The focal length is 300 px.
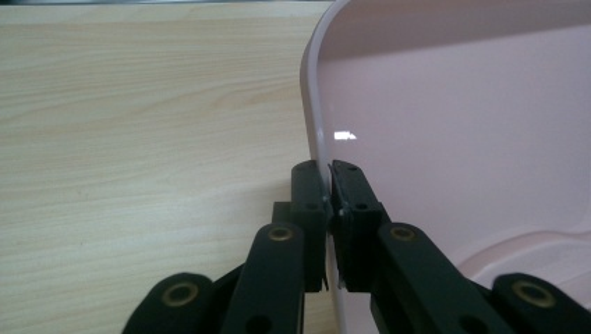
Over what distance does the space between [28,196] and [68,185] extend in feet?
0.093

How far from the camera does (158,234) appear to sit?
0.800ft

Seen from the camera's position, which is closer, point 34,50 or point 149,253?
point 149,253

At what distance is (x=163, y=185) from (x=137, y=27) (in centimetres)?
15.6

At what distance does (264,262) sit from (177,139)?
0.228 m

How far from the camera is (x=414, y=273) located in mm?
59

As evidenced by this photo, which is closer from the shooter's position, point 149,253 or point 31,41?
point 149,253

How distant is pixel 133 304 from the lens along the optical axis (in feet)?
0.751

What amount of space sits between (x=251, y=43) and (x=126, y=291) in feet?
0.804

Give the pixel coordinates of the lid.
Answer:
[452,131]

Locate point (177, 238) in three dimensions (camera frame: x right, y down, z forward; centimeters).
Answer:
(-9.6, 5.8, 24.6)

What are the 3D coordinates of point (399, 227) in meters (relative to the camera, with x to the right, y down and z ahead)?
(0.026, 0.015, 0.075)

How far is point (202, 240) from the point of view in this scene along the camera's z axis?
0.817 ft

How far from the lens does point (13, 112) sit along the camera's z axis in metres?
0.247

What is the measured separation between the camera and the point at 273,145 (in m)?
0.279

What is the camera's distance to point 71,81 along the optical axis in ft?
0.856

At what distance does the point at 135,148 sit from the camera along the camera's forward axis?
0.844 feet
